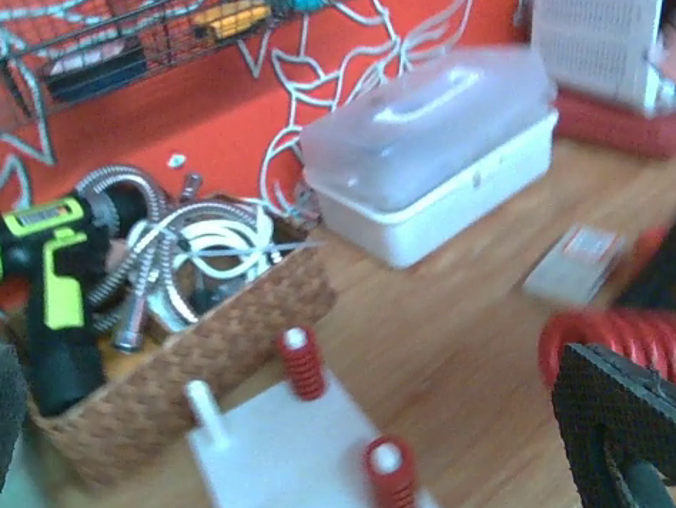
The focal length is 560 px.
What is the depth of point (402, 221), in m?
0.528
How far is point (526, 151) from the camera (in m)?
0.608
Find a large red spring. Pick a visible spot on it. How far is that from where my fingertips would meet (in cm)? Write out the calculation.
Where the fingertips would meet: pixel (287, 372), depth ≈ 9.5 cm
Large red spring: pixel (297, 344), depth ≈ 41.5 cm
Forward = object depth − fingertip depth = 41.5 − 9.5 = 32.0 cm
Right of the fingertips ≈ 1.0 cm
Down from the fingertips ≈ 9.2 cm
Distance = √(forward² + right² + down²) = √(32.0² + 1.0² + 9.2²) = 33.3 cm
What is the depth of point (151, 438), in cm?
42.6
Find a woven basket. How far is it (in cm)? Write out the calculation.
Position in the image: (123, 425)
Edge pixels: (60, 451), (332, 293)
Apparent size = √((332 − 60)² + (451 − 293)²) = 315 px
Actual size ≈ 25.1 cm
Distance = focal length × actual size / apparent size = 560 × 25.1 / 315 = 44.6 cm
